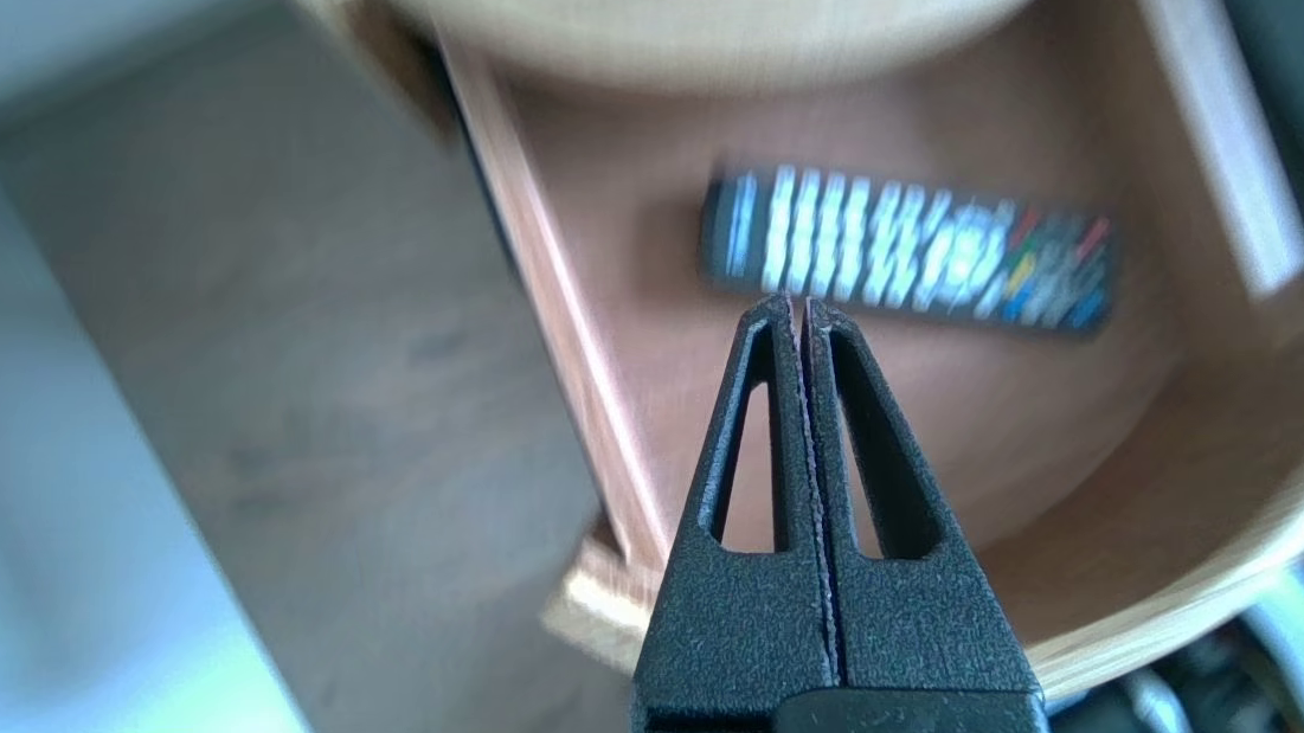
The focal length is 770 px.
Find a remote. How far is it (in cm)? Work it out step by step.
Position in the image: (912, 255)
Endpoints: (701, 219), (1114, 277)
Apparent size = sqrt((1114 - 701)^2 + (277 - 219)^2) = 417 px
True size: about 18.7 cm
Distance = focal length * true size / apparent size = 770 * 18.7 / 417 = 34.5 cm
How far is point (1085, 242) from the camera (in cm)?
33.9
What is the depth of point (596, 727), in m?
0.836
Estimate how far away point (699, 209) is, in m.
0.346
